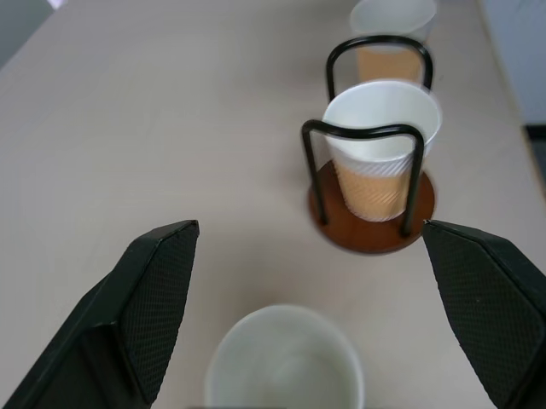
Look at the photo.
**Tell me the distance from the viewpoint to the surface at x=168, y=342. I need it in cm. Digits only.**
7.8

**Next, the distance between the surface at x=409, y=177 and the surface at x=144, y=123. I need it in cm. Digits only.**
32.7

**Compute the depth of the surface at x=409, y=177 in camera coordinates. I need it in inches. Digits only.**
8.5

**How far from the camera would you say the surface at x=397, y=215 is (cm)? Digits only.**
26.6

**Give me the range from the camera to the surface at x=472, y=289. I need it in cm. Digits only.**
7.8

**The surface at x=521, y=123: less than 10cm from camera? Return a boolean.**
False

